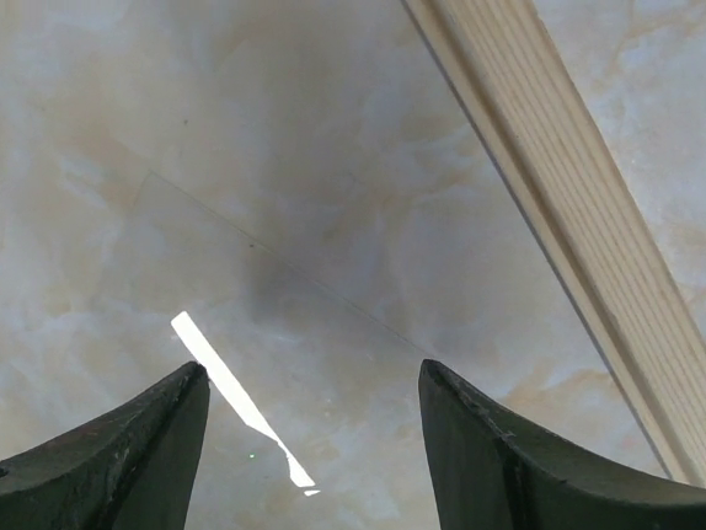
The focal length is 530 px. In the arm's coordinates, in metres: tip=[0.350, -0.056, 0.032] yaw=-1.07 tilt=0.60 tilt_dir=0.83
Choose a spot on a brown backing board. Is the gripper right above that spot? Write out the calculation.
Brown backing board: pixel (488, 39)
Going straight down, the gripper lands at: (325, 349)
Gap right in the image ≈ 0.040 m
Gap up in the image ≈ 0.086 m
Image right, in the arm's axes = (cos(yaw), sin(yaw)) = (cos(-1.07), sin(-1.07)) = (0.480, -0.877)
Image up, in the arm's axes = (-sin(yaw), cos(yaw)) = (0.877, 0.480)
Move = gap right × image right + gap up × image up = 0.040 × (0.480, -0.877) + 0.086 × (0.877, 0.480) = (0.095, 0.006) m
New position = tip + move = (0.350, -0.056) + (0.095, 0.006) = (0.445, -0.050) m
Distance to move = √(0.095² + 0.006²) = 0.095 m
Lined up (within 0.02 m)? 0.095 ≥ 0.02, so no
